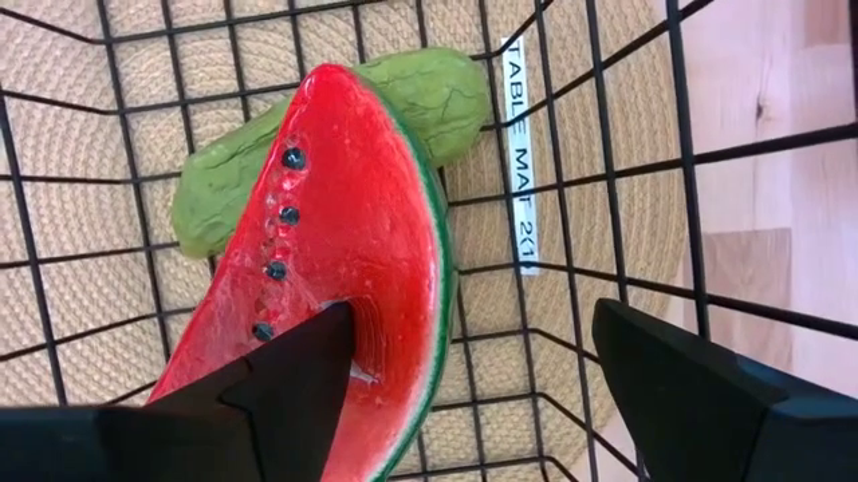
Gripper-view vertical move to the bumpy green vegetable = up
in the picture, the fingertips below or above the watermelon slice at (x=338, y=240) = below
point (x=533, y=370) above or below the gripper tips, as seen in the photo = below
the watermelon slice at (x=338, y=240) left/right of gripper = left
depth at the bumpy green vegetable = 0.14 metres
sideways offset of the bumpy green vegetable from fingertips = 0.01 metres to the left
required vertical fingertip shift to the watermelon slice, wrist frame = 0.02 metres up
